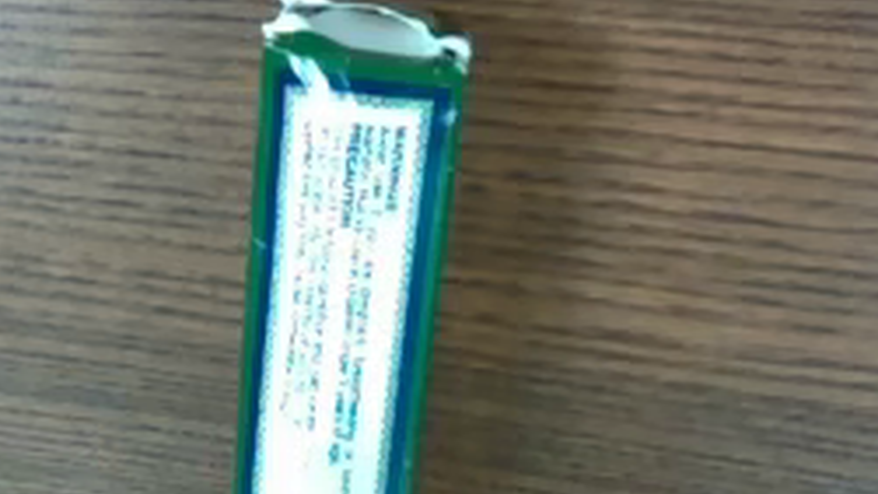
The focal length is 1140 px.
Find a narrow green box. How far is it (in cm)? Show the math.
Location: (358, 113)
Endpoints: (245, 346), (426, 368)
Span in pixels = sqrt((426 - 245)**2 + (368 - 346)**2) = 182 px
Real span ~ 2.1 cm
Depth = focal length * real span / span in pixels = 1140 * 2.1 / 182 = 13.2 cm
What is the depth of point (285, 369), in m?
0.135
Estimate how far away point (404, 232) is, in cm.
12.8
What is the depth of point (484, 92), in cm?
16.1
